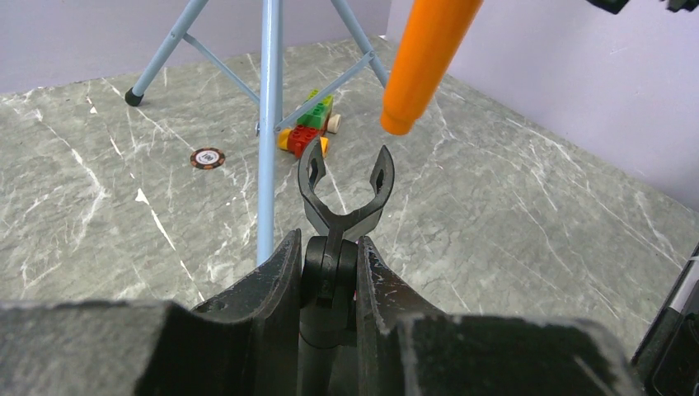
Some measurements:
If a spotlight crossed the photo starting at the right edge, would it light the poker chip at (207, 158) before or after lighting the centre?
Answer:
after
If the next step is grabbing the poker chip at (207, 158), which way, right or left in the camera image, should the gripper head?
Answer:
left
